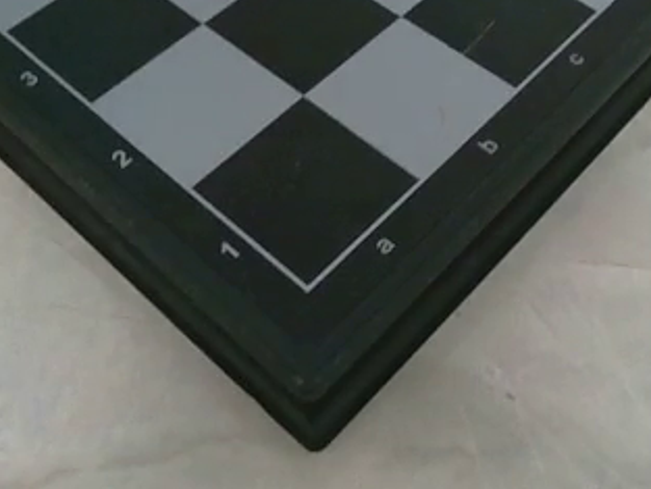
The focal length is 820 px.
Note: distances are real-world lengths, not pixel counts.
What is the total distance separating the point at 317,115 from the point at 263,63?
24 mm

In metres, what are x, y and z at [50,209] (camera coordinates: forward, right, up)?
(0.245, -0.082, 0.011)

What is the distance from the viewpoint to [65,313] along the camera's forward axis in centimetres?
22.8

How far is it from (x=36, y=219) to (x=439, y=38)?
0.423 feet

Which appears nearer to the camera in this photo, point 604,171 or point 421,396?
point 421,396

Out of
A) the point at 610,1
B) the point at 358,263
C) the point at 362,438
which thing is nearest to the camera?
the point at 358,263

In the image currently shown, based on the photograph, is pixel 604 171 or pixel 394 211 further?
pixel 604 171

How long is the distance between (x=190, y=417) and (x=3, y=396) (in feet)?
0.165

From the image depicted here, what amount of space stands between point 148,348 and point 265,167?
61 millimetres

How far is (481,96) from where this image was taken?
8.36 inches

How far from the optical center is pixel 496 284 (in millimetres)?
230

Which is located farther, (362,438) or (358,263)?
(362,438)

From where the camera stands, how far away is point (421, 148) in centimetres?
20.4

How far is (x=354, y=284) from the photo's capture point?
185 millimetres

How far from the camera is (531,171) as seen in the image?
8.13 inches

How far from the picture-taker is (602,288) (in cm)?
22.9

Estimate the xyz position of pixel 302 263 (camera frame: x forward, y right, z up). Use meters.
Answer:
(0.188, -0.005, -0.004)

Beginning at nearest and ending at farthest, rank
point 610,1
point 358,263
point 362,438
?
point 358,263, point 362,438, point 610,1

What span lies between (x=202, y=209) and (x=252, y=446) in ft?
0.202

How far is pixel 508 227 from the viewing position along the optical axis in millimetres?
230

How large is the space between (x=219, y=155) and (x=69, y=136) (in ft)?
0.130

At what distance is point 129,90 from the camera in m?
0.216

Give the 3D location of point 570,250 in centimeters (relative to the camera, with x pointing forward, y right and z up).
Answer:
(23.5, 7.1, -0.2)
